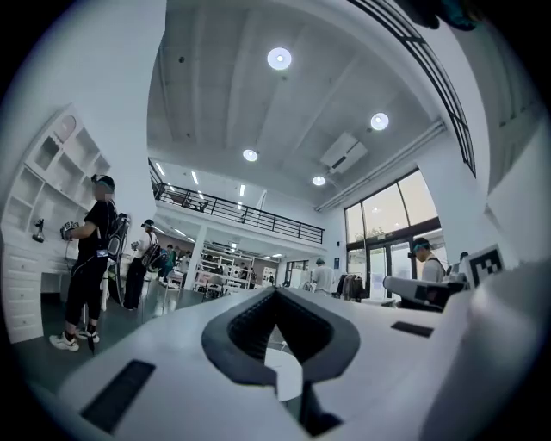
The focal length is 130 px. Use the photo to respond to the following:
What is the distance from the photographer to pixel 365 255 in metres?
4.051

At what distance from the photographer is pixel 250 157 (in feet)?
14.790

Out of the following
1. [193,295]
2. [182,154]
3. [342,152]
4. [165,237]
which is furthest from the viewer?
[165,237]

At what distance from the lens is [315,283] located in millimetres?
2748

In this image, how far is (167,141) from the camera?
16.478 ft

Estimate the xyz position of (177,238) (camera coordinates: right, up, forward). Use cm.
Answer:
(-697.4, -115.1, 807.0)

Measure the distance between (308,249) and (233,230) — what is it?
327.6cm

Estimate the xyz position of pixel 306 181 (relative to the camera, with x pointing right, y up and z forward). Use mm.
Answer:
(1690, 2155, 6569)

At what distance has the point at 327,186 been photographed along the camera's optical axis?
20.426ft

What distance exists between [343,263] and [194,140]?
28.962 ft

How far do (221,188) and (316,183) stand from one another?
5.756 metres

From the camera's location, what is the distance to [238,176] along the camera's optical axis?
583.8cm

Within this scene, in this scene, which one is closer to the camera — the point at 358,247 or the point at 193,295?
the point at 193,295

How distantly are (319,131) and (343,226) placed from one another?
401.8 centimetres

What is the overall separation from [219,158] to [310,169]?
4462 millimetres

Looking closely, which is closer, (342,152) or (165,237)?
(342,152)

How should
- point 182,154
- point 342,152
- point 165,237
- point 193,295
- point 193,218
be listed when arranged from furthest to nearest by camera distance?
point 165,237
point 182,154
point 193,218
point 342,152
point 193,295

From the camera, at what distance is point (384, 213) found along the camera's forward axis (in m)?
3.827

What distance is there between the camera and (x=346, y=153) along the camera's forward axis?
369.3cm

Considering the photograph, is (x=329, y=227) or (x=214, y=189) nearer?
(x=329, y=227)

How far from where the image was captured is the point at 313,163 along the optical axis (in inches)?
219.19

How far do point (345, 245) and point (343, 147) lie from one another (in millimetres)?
3751

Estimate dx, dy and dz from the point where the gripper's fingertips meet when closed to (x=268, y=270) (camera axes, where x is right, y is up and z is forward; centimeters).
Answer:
(-47.3, -331.5, 870.5)

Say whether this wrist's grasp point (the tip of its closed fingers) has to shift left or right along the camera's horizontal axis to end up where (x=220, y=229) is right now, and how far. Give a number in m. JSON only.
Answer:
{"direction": "left", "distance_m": 2.085}

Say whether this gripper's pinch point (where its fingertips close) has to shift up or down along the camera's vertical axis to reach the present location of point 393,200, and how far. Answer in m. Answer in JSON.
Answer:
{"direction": "up", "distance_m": 0.823}

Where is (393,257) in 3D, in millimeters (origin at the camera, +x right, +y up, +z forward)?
(3619, -1098, 3101)

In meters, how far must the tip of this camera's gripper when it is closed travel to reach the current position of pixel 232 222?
5.057
